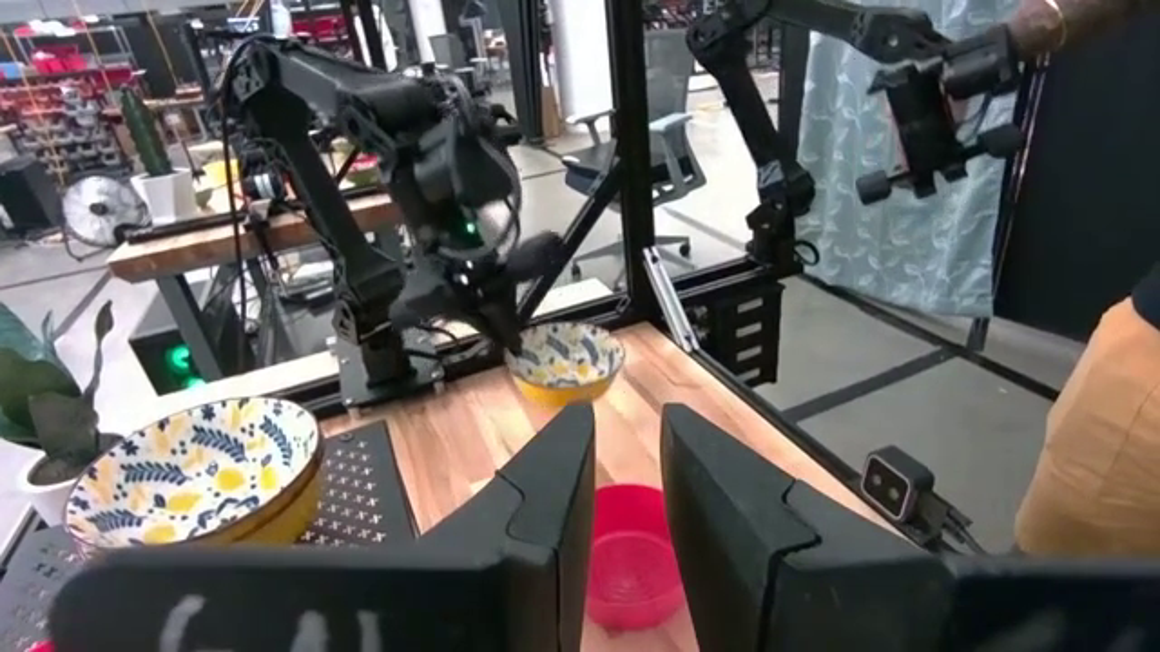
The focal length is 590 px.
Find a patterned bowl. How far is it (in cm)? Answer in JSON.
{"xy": [207, 479], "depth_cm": 34.2}
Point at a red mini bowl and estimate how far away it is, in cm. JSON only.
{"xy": [635, 576], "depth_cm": 48.3}
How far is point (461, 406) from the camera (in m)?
0.729
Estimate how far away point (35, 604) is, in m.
0.331
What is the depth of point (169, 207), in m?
1.677
